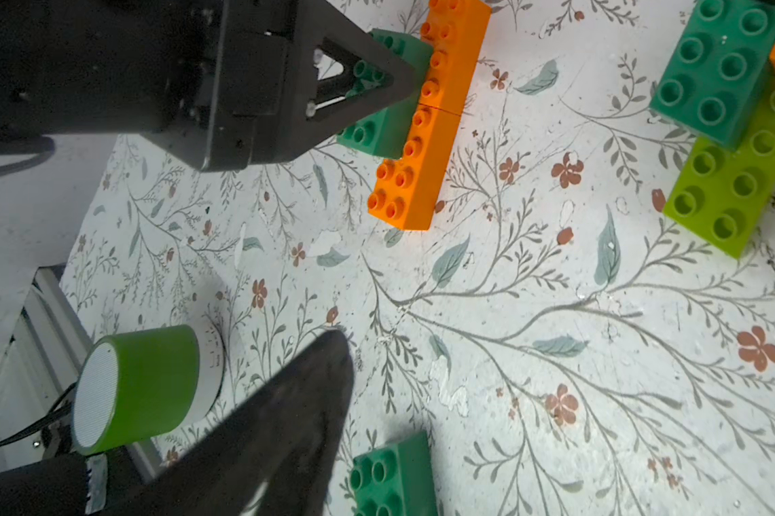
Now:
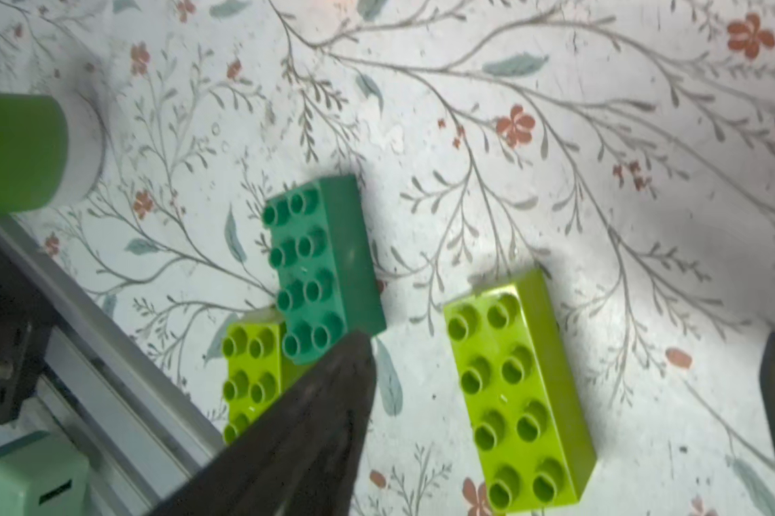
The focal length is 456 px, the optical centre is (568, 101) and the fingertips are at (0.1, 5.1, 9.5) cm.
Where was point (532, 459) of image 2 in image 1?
out of view
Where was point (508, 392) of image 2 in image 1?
out of view
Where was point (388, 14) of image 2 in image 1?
[456, 283]
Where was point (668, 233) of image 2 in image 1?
out of view
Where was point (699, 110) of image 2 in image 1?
[720, 414]
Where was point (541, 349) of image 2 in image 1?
out of view
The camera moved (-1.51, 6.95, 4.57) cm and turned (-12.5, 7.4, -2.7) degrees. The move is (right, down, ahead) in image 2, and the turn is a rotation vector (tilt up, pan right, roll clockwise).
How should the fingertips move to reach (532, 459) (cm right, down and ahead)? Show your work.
Same point in image 1: out of view, so can't triangulate
Depth by eye ~ 14.3 cm
Right of the camera ~ -1.2 cm
Down from the camera ~ 10.5 cm
From the fingertips = (right, down, depth) - fingertips = (-1.2, 10.5, 14.3) - (0.1, 5.1, 9.5) = (-1.3, 5.4, 4.8) cm
If I closed now, would that point be between the fingertips? no
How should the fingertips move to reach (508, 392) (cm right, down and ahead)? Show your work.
Same point in image 1: out of view, so can't triangulate
Depth by eye ~ 14.5 cm
Right of the camera ~ -1.9 cm
Down from the camera ~ 8.6 cm
From the fingertips = (right, down, depth) - fingertips = (-1.9, 8.6, 14.5) - (0.1, 5.1, 9.5) = (-2.0, 3.5, 5.0) cm
If I closed now, would that point be between the fingertips? no
